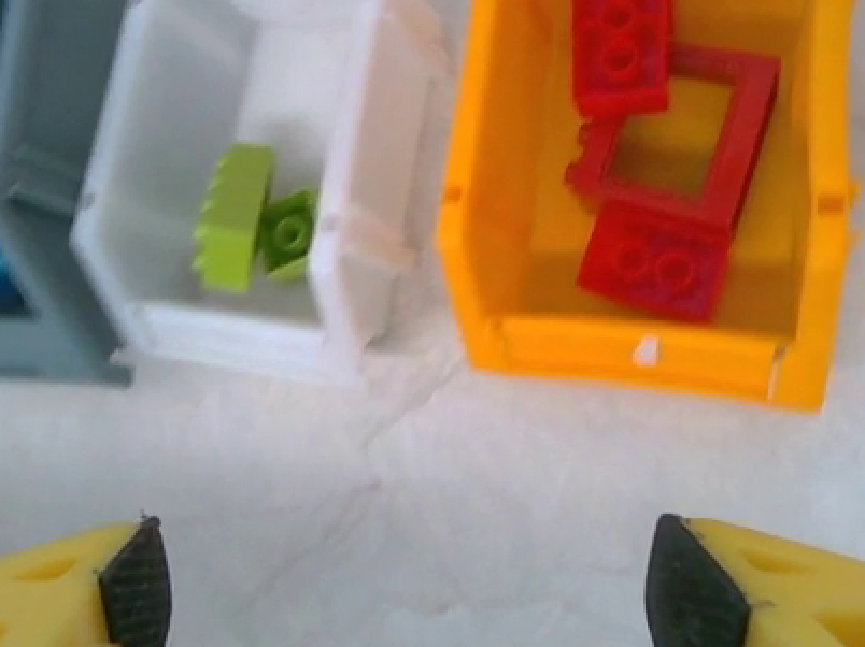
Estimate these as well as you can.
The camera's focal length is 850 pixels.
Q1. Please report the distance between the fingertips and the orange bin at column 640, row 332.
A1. The distance separating the orange bin at column 640, row 332 from the fingertips is 8.0 inches.

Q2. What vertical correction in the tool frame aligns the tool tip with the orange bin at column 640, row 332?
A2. The up/down move of the end effector in its own frame that lines it up with the orange bin at column 640, row 332 is 3.0 inches down.

